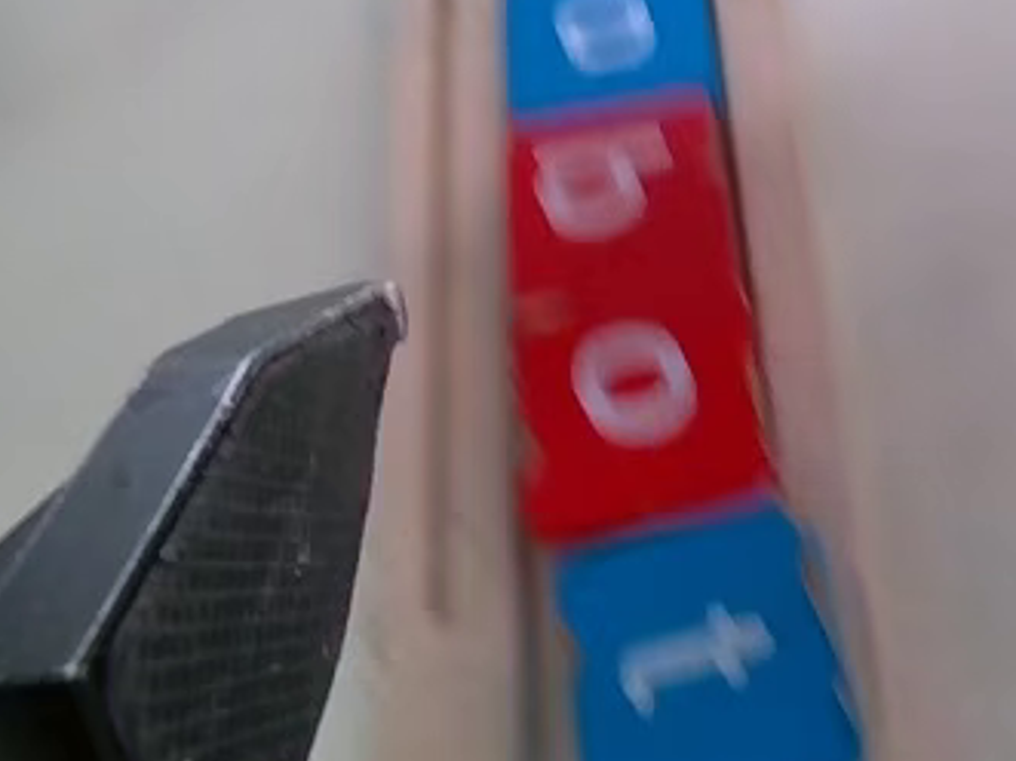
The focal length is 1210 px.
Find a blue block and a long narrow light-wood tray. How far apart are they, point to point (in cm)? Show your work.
Blue block: pixel (713, 704), depth ≈ 12.3 cm
Long narrow light-wood tray: pixel (440, 587), depth ≈ 13.8 cm
Difference across the image ≈ 3.2 cm
Depth difference = 13.8 - 12.3 = 1.5 cm
Total distance = sqrt(difference across the image^2 + depth difference^2) = sqrt(3.2^2 + 1.5^2) = 3.5 cm
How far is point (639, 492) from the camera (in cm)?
13.5
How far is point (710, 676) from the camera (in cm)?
12.5
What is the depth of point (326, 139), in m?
0.174
